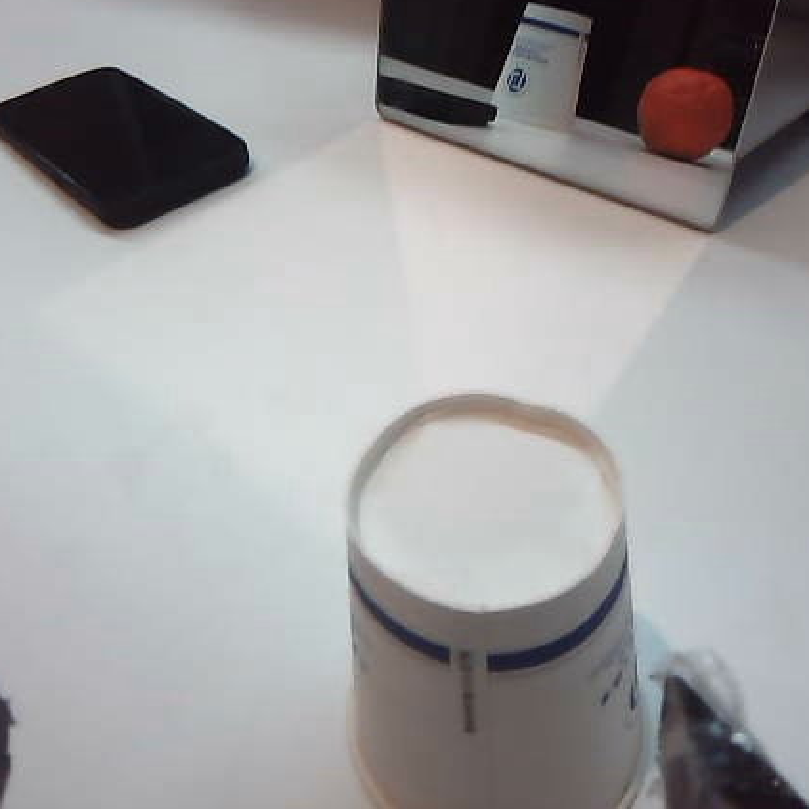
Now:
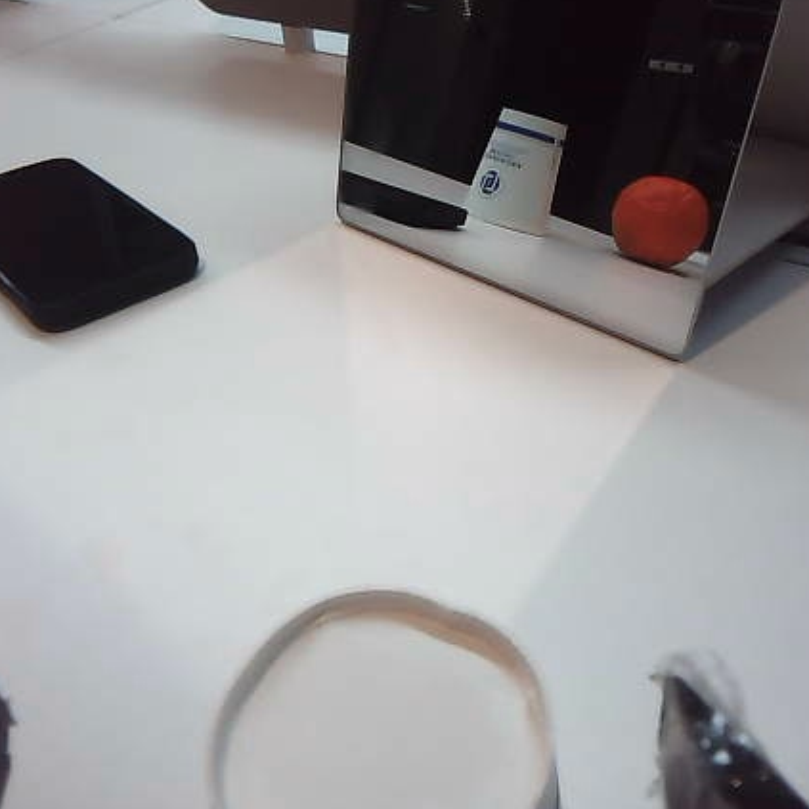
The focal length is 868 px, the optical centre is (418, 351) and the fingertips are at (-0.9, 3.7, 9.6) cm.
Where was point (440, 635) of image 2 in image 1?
[524, 428]
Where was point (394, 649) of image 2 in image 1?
[487, 438]
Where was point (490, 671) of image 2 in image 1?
[569, 454]
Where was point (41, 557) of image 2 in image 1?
[140, 422]
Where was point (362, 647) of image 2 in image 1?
[458, 440]
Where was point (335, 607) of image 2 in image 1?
[433, 409]
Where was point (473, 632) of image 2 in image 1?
[551, 423]
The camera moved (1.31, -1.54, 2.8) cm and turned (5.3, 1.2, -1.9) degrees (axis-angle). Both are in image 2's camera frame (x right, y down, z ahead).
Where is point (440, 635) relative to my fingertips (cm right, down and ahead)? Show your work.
Same point in image 1: (524, 428)
Lens distortion: small
Without the rotation = (524, 428) rotated by (-5.3, -1.2, 1.9) degrees = (503, 513)
Shift in y = 513 - 635 = -122 px
Pixels from centre = 513 - 351 = 162 px
Depth = (focal length · move down - pixels from centre · move ahead) / shift = (868 · (-1.54) - 162 · 2.8) / (-122) = (-1336.72 - 453.6) / (-122) = -1790.32 / (-122) = 14.7 cm
Right of the camera = (x - centre x) · depth / focal length = (440 - 418) · 14.7 / 868 = 0.4 cm
Down from the camera = (y - centre y) · depth / focal length = (635 - 351) · 14.7 / 868 = 4.8 cm
Offset = (right, down, depth) - fingertips = (0.4, 4.8, 14.7) - (-0.9, 3.7, 9.6) = (1.3, 1.1, 5.1) cm
Between the fingers? no
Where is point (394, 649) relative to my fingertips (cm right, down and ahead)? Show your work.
Same point in image 1: (487, 438)
Lens distortion: small
Without the rotation = (487, 438) rotated by (-5.3, -1.2, 1.9) degrees = (465, 522)
Shift in y = 522 - 649 = -127 px
Pixels from centre = 522 - 351 = 171 px
Depth = (focal length · move down - pixels from centre · move ahead) / shift = (868 · (-1.54) - 171 · 2.8) / (-127) = (-1336.72 - 478.8) / (-127) = -1815.52 / (-127) = 14.3 cm
Right of the camera = (x - centre x) · depth / focal length = (394 - 418) · 14.3 / 868 = -0.4 cm
Down from the camera = (y - centre y) · depth / focal length = (649 - 351) · 14.3 / 868 = 4.9 cm
Offset = (right, down, depth) - fingertips = (-0.4, 4.9, 14.3) - (-0.9, 3.7, 9.6) = (0.5, 1.2, 4.7) cm
Between the fingers? no
